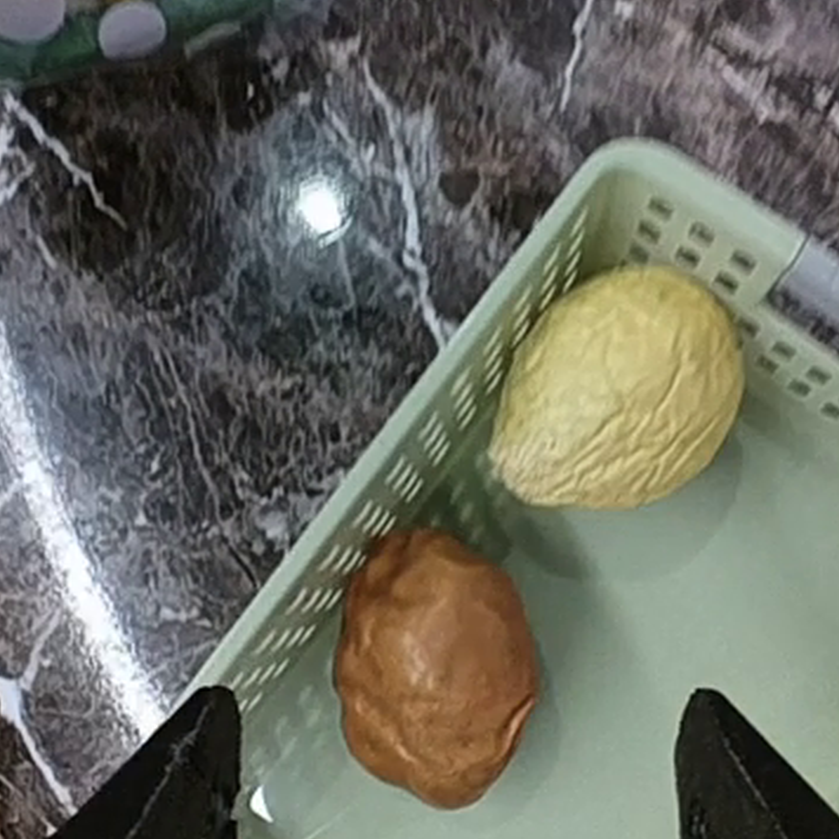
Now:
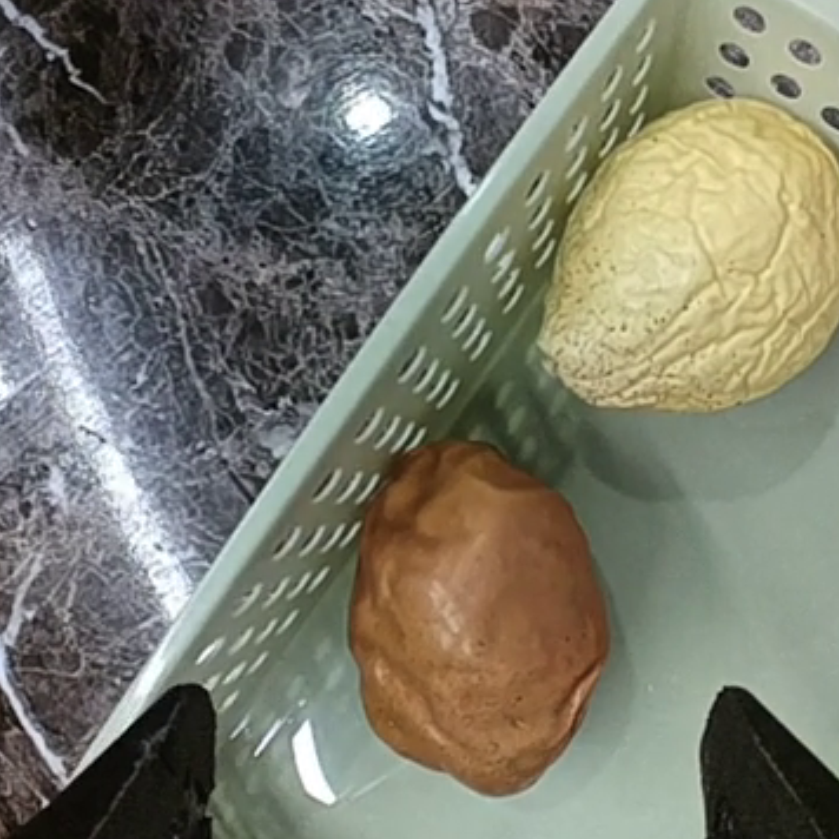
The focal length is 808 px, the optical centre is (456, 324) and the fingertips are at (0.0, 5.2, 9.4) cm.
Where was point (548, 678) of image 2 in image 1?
[491, 707]
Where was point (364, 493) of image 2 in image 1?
[349, 566]
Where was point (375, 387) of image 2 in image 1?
[371, 483]
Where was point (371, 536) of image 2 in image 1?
[355, 599]
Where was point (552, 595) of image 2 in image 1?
[495, 644]
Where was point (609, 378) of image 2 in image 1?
[541, 482]
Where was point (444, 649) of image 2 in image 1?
[413, 683]
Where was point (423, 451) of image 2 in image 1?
[394, 534]
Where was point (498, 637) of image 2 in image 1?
[454, 674]
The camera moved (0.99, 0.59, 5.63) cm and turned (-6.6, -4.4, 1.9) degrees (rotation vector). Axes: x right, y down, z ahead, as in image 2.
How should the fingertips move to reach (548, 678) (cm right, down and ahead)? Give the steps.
Match in image 1: (491, 707)
Lens distortion: too large to triangulate
Depth by eye ≈ 15.8 cm
Right of the camera ≈ 1.9 cm
Down from the camera ≈ 7.4 cm
From the fingertips = (right, down, depth) - fingertips = (1.9, 7.4, 15.8) - (0.0, 5.2, 9.4) = (1.9, 2.2, 6.4) cm
Between the fingers? no
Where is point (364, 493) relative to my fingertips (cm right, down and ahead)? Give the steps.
Match in image 1: (349, 566)
Lens distortion: small
Corrected for the turn = (349, 566) rotated by (6.6, 4.4, -1.9) degrees = (420, 469)
Parallax in x = 420 - 364 = 56 px
Pixels from centre = 420 - 456 = -36 px
Depth = (focal length × move right - pixels from centre × move ahead) / parallax = (808 × 0.99 - (-36) × 5.63) / 56 = (799.92 - (-202.68)) / 56 = 1002.6 / 56 = 17.9 cm
Right of the camera = (x - centre x) × depth / focal length = (364 - 456) × 17.9 / 808 = -2.0 cm
Down from the camera = (y - centre y) × depth / focal length = (493 - 324) × 17.9 / 808 = 3.7 cm
From the fingertips = (right, down, depth) - fingertips = (-2.0, 3.7, 17.9) - (0.0, 5.2, 9.4) = (-2.0, -1.5, 8.5) cm
Between the fingers? no
